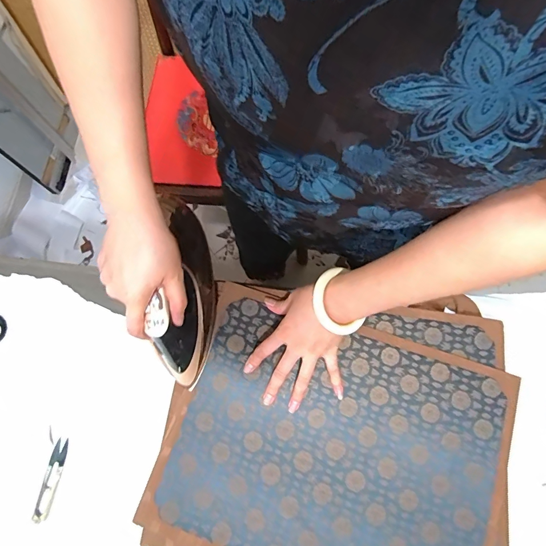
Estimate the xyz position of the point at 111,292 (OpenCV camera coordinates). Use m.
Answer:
(-0.168, 0.020, 0.383)

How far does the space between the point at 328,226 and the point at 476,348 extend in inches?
10.94

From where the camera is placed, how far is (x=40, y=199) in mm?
1462

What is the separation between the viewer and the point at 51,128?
146.6 cm

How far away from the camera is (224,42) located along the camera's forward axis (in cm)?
19.6

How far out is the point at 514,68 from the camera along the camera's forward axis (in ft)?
0.497

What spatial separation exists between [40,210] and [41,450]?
1209mm

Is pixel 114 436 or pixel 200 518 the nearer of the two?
pixel 200 518

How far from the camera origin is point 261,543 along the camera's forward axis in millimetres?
448

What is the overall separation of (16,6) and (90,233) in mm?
817

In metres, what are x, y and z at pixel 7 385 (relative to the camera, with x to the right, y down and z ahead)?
(-0.396, 0.167, 0.549)

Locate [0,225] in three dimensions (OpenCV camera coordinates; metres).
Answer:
(-0.983, -0.172, 1.332)

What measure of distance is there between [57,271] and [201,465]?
381 millimetres

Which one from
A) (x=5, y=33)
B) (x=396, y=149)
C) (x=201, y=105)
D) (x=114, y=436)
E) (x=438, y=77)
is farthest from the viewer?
(x=5, y=33)

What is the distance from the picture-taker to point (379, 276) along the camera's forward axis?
0.380 meters

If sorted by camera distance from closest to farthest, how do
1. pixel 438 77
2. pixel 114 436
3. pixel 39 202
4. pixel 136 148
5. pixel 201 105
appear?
pixel 438 77, pixel 136 148, pixel 114 436, pixel 201 105, pixel 39 202

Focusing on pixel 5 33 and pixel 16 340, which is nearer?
pixel 16 340

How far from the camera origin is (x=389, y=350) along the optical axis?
1.685 ft

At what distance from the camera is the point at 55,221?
1453 mm

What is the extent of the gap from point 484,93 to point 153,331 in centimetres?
35.7

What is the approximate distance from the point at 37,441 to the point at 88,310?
194 mm

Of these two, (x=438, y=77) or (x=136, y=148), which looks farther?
(x=136, y=148)

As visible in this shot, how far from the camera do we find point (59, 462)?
51.8 centimetres
